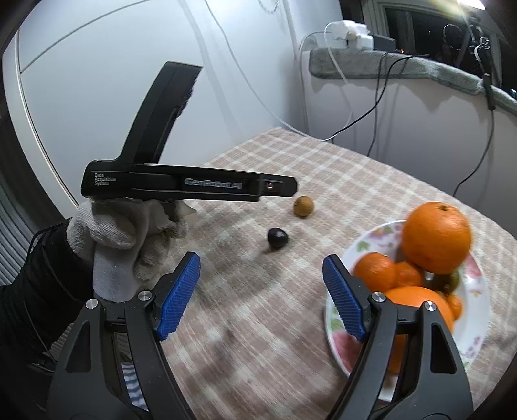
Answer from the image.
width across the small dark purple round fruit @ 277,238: 23 millimeters
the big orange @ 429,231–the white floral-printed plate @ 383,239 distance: 62 millimeters
